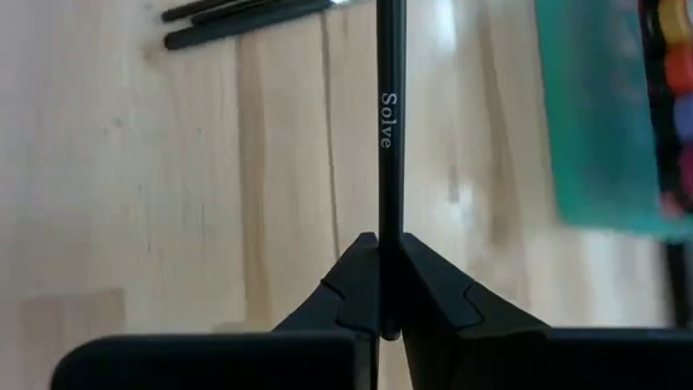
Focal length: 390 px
Input: Please give distance of the spot at pixel (279, 131) from the spot at pixel (254, 96). Answer in centimetres. Roughly is fine. Answer in a sentence.
Output: distance from the spot at pixel (279, 131) to the spot at pixel (254, 96) is roughly 2 centimetres
Input: I'm trying to tell which is farther from the camera, the spot at pixel (502, 136) or the spot at pixel (279, 131). Answer in a sentence.
Output: In this photo, of the spot at pixel (502, 136) and the spot at pixel (279, 131), the more distant one is the spot at pixel (502, 136).
Input: Identify whichever of the spot at pixel (532, 324) and the green tray at (600, 106) lies farther from the camera. Answer in a sentence.
Output: Ranking the spot at pixel (532, 324) and the green tray at (600, 106) by depth, the farther comes out as the green tray at (600, 106).
Input: The spot at pixel (410, 42) and the green tray at (600, 106): distance in centimetres? Roughly is fine. Answer in a sentence.
Output: The real-world distance between the spot at pixel (410, 42) and the green tray at (600, 106) is approximately 14 centimetres.
Input: Taking depth into account, what's the distance between the spot at pixel (223, 226) and the spot at pixel (532, 324) in centimetres? Roughly is fine. Answer in a sentence.
Output: In the real scene, the spot at pixel (223, 226) and the spot at pixel (532, 324) are separated by 13 centimetres, point to point.
Input: The spot at pixel (502, 136) and the spot at pixel (667, 39): distance in centimetres? Roughly is fine. Answer in a sentence.
Output: The spot at pixel (502, 136) and the spot at pixel (667, 39) sit about 13 centimetres from each other.
Input: Range to the spot at pixel (223, 226) in centimetres? Roughly is fine. Answer in a sentence.
Output: The depth of the spot at pixel (223, 226) is 16 centimetres.
Input: Report the depth value at the spot at pixel (667, 39). Answer in centimetres. Roughly is fine. Answer in a sentence.
Output: In camera coordinates, the spot at pixel (667, 39) has a depth of 25 centimetres.
